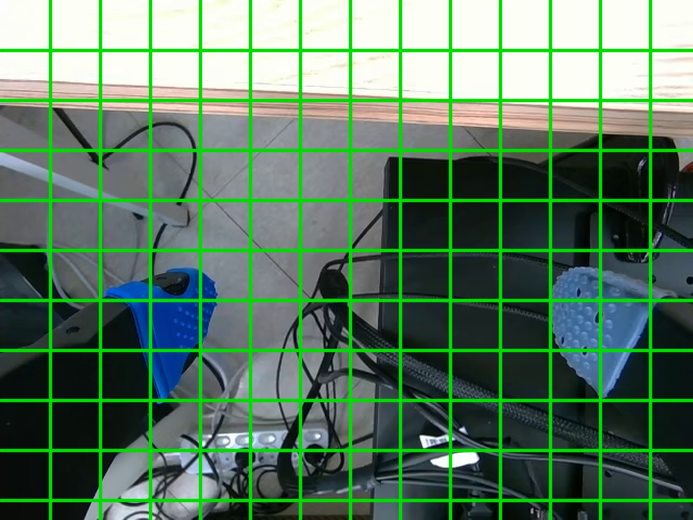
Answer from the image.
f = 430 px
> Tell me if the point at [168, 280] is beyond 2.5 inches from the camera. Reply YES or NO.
YES
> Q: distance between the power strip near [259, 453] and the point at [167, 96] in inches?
31.8 inches
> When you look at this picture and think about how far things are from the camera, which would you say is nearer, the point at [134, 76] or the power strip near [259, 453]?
the point at [134, 76]
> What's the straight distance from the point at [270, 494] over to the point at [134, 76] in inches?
33.9 inches
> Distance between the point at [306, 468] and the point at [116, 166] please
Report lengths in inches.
26.6 inches
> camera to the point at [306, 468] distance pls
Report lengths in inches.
30.4 inches
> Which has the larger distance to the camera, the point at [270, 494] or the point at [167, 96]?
the point at [270, 494]
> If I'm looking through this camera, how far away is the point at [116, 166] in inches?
32.2 inches
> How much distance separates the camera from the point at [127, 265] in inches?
32.1 inches
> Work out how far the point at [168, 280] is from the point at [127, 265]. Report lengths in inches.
32.1 inches
